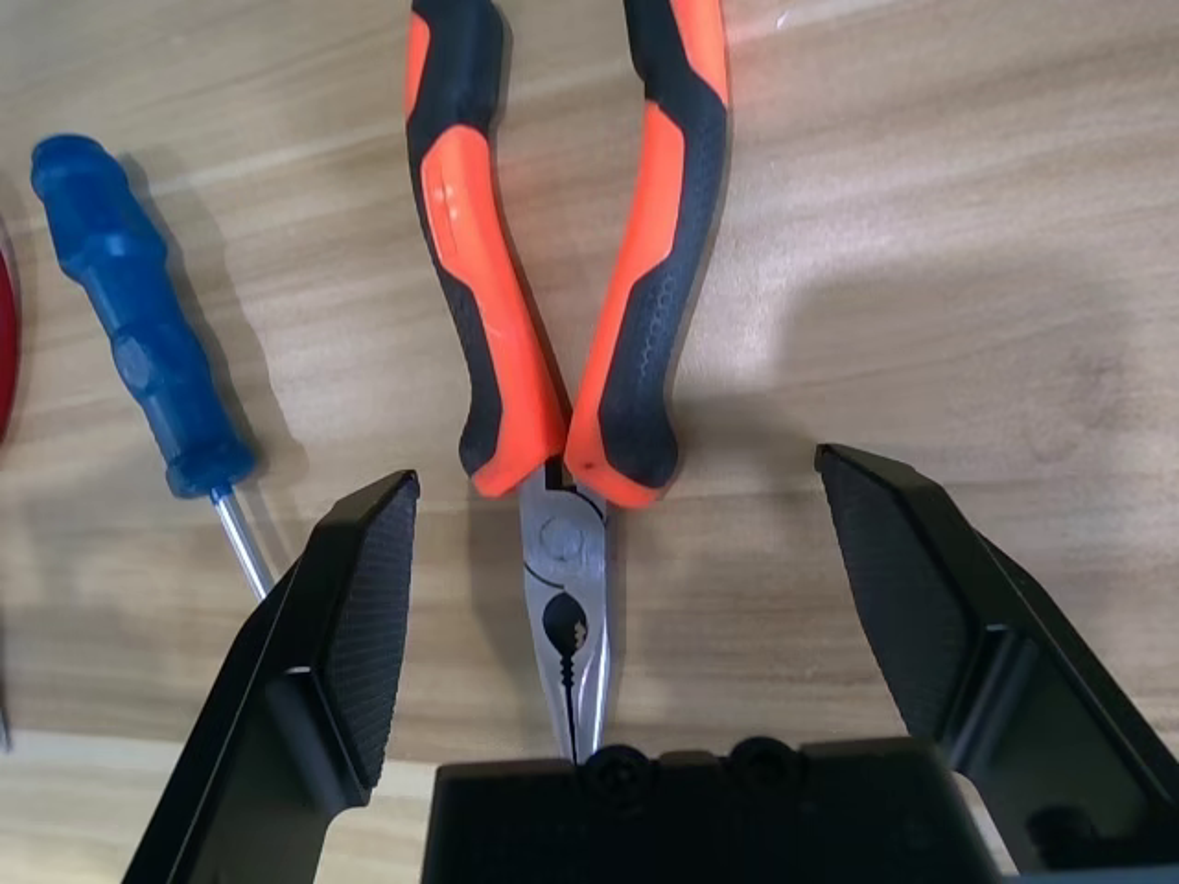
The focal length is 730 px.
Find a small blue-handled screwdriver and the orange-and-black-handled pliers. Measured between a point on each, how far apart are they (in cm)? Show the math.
Small blue-handled screwdriver: at (107, 244), depth ≈ 15.6 cm
Orange-and-black-handled pliers: at (616, 442), depth ≈ 12.6 cm
Difference in the image plane ≈ 11.7 cm
Depth difference = 15.6 − 12.6 = 3.0 cm
Straight-line distance = √(difference in the image plane² + depth difference²) = √(11.7² + 3.0²) = 12.1 cm
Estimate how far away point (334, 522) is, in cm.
10.2
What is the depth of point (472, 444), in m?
0.133
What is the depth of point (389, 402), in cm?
15.5
